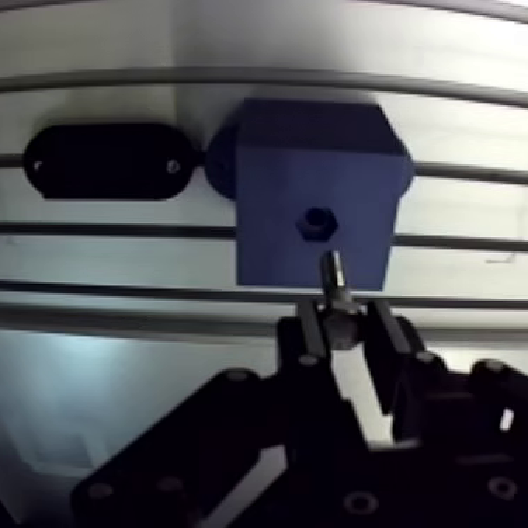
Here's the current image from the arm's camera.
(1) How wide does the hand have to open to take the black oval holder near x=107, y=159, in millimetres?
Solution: 45 millimetres
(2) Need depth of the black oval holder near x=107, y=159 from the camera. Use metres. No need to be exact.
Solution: 0.29 metres
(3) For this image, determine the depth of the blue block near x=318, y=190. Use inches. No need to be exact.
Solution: 9 inches
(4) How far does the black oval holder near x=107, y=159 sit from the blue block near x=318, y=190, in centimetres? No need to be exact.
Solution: 13 centimetres
